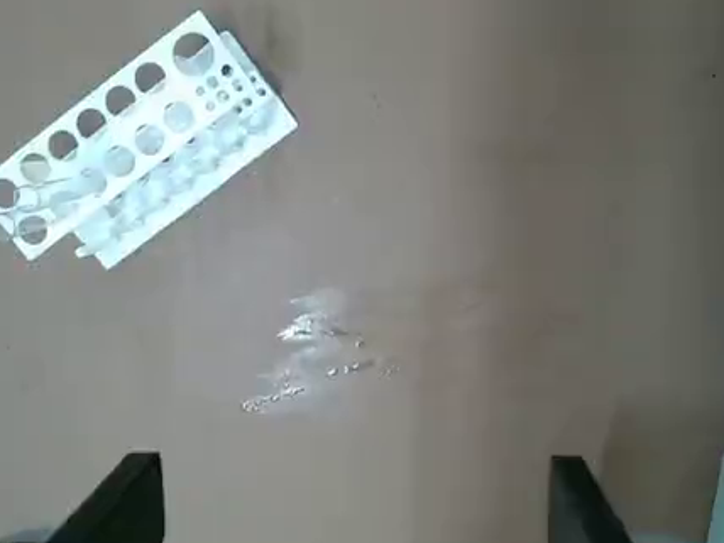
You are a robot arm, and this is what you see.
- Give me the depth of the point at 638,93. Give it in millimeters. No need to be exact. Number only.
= 553
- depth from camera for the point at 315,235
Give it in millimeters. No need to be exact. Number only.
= 594
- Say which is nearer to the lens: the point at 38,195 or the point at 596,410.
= point at 38,195
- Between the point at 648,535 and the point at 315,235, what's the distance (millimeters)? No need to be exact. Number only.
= 440
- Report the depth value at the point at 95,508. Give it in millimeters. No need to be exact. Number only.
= 118
